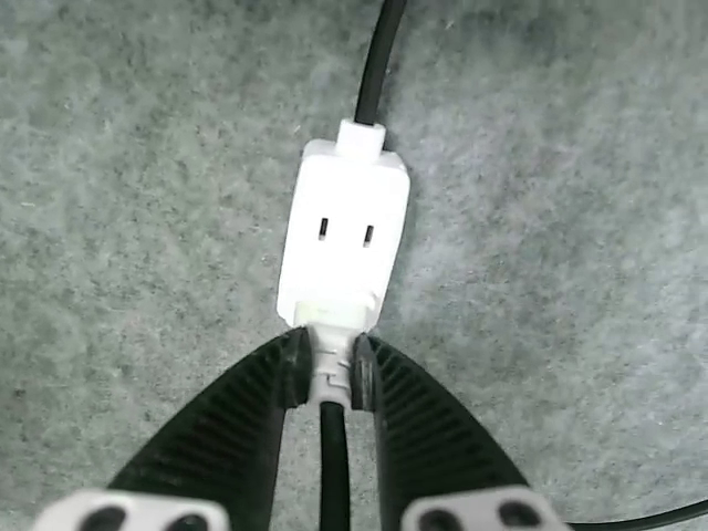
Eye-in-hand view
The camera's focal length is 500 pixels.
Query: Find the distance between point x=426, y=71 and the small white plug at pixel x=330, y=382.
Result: 8.3 cm
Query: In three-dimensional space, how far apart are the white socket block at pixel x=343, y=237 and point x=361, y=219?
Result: 0.7 cm
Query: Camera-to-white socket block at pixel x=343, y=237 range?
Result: 12.8 cm
